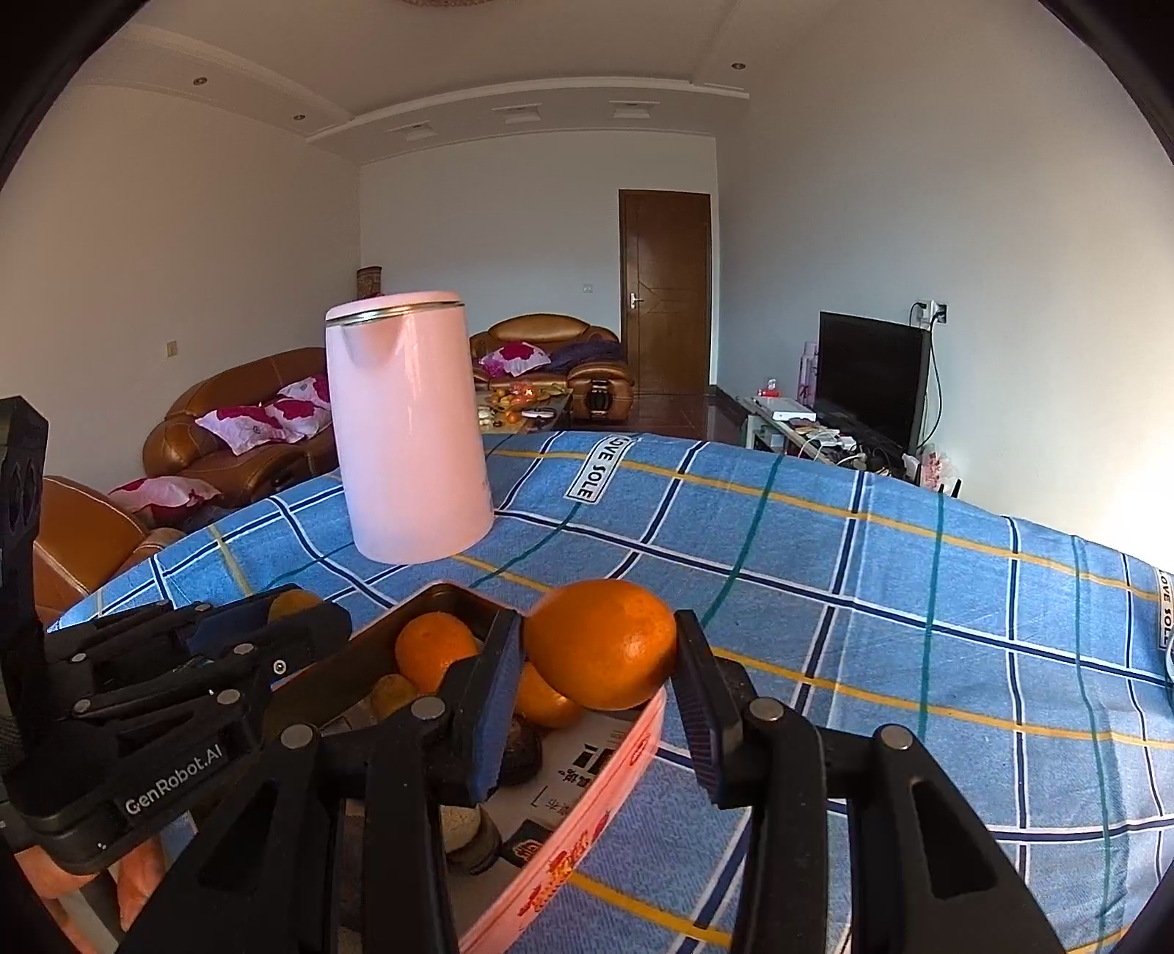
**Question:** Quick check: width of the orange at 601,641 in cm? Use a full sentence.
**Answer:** A grasp on the orange at 601,641 requires a jaw opening of about 3.8cm.

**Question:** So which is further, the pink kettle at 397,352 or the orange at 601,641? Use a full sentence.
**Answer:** Given the pink kettle at 397,352 and the orange at 601,641, the farther one from the lens is the pink kettle.

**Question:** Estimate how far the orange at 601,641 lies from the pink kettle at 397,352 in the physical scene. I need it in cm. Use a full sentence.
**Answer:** The real-world distance between the pink kettle at 397,352 and the orange at 601,641 is approximately 27.7cm.

